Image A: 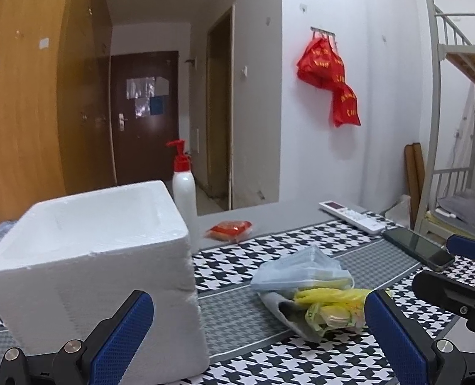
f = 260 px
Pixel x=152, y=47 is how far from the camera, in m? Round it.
Close to 3.3 m.

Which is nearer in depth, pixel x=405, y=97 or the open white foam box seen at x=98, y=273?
That's the open white foam box seen at x=98, y=273.

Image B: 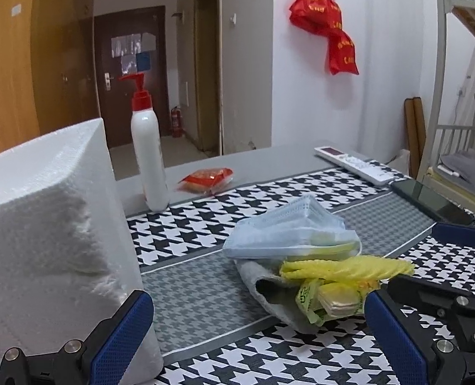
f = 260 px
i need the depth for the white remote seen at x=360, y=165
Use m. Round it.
It's about 0.4 m away.

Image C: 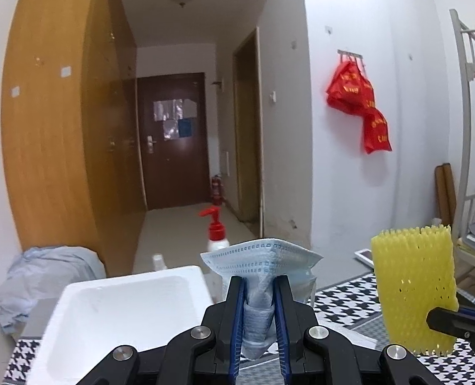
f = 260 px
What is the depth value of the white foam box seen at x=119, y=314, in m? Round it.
Looks like 0.3 m.

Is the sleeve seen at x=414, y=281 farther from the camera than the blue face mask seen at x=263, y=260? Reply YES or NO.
YES.

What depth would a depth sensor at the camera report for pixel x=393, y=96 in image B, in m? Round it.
About 1.7 m.

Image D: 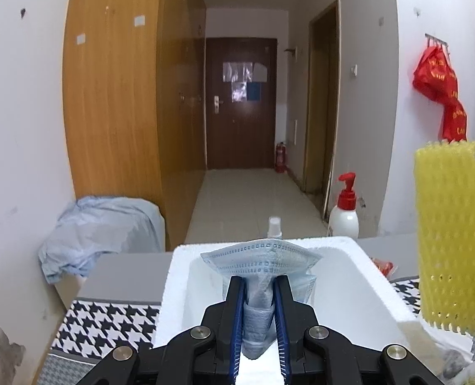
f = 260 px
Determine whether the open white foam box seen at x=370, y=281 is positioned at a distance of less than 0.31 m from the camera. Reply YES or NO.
YES.

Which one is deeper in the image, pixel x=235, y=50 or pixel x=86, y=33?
Pixel x=235, y=50 is further.

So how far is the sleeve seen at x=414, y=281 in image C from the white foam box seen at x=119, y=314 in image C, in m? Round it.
About 0.3 m apart.

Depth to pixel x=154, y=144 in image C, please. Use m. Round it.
Somewhere near 3.7 m.

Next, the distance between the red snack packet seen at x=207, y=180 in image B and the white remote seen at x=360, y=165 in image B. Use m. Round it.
Straight line: 0.3 m.

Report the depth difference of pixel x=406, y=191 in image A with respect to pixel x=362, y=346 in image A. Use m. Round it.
Pixel x=406, y=191 in image A is 1.9 m farther back.

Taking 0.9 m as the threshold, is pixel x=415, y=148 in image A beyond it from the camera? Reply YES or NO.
YES.

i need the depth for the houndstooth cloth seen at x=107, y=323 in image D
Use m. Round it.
0.3 m.

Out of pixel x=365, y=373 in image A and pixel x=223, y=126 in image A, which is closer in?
Pixel x=365, y=373 in image A is nearer the lens.

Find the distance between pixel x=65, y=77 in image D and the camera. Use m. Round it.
It's roughly 1.1 m from the lens.

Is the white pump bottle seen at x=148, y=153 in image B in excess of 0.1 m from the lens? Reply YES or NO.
YES.

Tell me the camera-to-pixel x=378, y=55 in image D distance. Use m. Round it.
Estimated at 1.2 m.

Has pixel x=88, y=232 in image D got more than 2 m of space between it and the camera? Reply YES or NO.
NO.

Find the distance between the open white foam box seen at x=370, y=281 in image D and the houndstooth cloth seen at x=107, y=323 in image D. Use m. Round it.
About 0.4 m.

